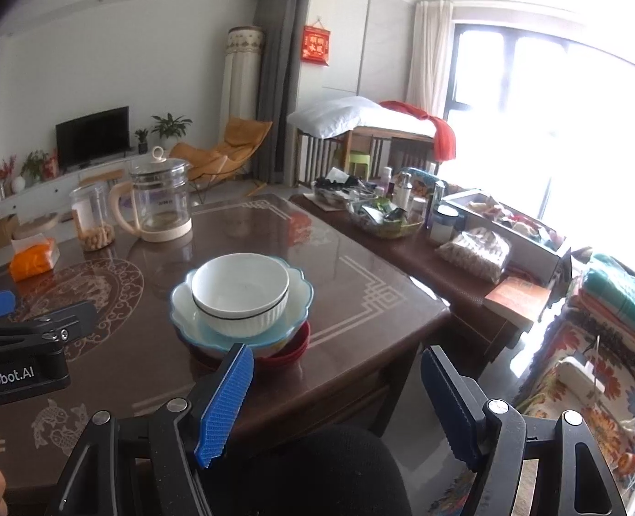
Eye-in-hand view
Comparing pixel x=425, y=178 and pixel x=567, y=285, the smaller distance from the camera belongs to pixel x=567, y=285.
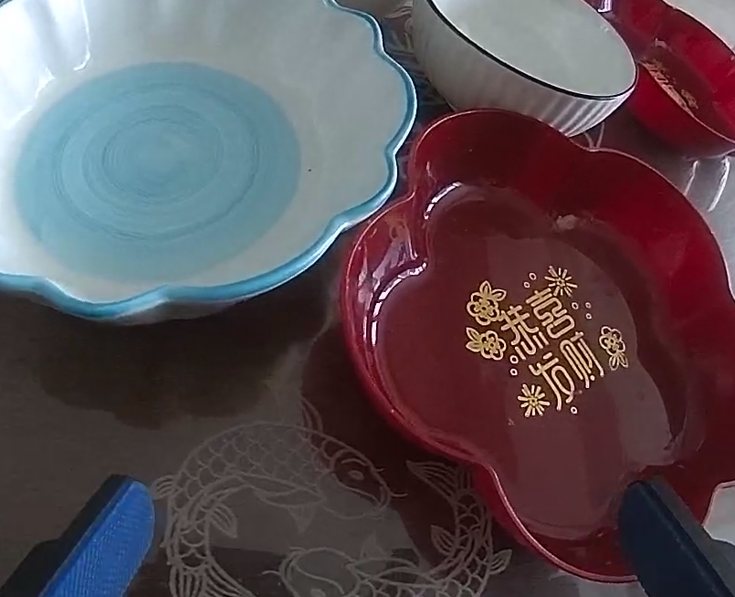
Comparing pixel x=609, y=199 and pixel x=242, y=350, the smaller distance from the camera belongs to pixel x=242, y=350.
